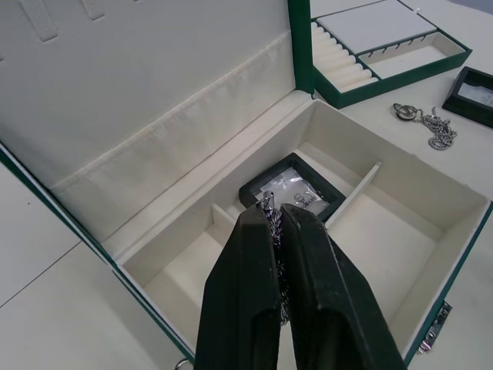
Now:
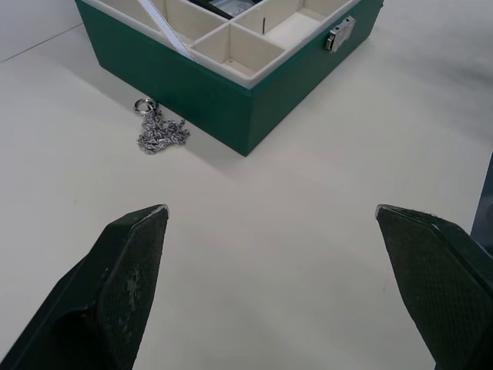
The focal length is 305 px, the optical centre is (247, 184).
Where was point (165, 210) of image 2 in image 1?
on the gripper
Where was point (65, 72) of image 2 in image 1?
[103, 287]
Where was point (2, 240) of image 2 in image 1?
out of view
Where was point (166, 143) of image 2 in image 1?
out of view
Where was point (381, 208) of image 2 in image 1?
on the gripper
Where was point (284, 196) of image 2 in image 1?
out of view
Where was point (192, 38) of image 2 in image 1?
hidden
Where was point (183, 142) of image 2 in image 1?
out of view
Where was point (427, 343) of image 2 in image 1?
on the gripper
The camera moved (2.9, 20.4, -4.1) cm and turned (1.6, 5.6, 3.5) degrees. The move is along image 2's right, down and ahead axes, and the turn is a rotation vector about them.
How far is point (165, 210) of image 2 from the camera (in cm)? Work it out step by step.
In image 1: it moves with the camera, so can't triangulate
Estimated depth ≈ 10.1 cm
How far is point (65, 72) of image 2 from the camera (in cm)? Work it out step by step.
In image 1: (103, 287)
Lens distortion: small
With the camera's turn undone = (103, 287) rotated by (-1.6, -5.6, -3.5) degrees = (70, 312)
Disparity in y = 312 − 72 = 240 px
Pixels from centre = 312 − 184 = 128 px
Depth = (focal length × move down − pixels from centre × move ahead) / disparity = (305 × 20.4 − 128 × (-4.1)) / 240 = (6222 − (-524.8)) / 240 = 6746.8 / 240 = 28.1 cm
